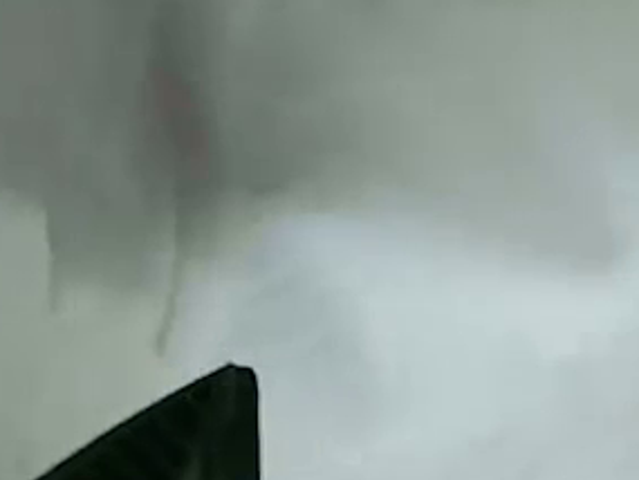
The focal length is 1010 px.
How far away from the viewer does the white shirt located at (469,16) sit? 16.6 cm
depth of the spot at (306,297) 18.3 cm
How far away does the spot at (438,476) sit from the point where this was shot? 19.7 cm
